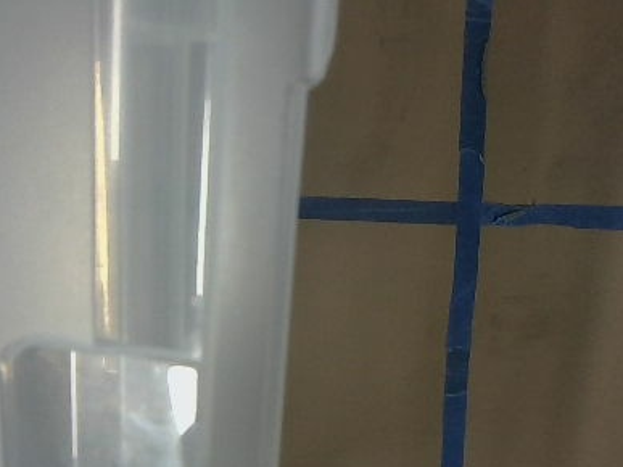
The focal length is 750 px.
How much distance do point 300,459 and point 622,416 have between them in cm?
14.6

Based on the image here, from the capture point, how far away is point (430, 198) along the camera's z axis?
11.99 inches

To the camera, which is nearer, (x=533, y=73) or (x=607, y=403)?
(x=533, y=73)

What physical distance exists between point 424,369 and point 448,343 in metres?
0.016

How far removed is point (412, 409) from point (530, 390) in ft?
0.172

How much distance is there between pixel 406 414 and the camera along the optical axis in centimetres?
33.7

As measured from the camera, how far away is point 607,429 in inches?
12.79

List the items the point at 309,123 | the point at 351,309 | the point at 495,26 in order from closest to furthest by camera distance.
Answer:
1. the point at 495,26
2. the point at 309,123
3. the point at 351,309

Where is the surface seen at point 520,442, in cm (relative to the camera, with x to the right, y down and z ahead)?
(9.4, 9.4, 33.3)

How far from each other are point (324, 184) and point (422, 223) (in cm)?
4.4

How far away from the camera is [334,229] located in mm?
315

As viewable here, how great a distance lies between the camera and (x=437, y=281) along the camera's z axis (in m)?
0.315

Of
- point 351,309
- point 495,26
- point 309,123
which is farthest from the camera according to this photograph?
point 351,309

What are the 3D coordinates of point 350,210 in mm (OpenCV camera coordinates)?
(16, -10, 311)

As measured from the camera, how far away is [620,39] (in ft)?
0.904

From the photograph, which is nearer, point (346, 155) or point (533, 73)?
point (533, 73)

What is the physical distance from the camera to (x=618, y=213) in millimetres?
295

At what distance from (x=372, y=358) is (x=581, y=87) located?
0.470ft

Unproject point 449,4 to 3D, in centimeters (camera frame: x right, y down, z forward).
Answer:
(5.2, -8.7, 28.1)

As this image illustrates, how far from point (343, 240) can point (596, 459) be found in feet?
0.497

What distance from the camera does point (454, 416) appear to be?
33.3 centimetres

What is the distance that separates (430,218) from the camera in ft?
1.008

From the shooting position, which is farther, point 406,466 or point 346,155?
point 406,466
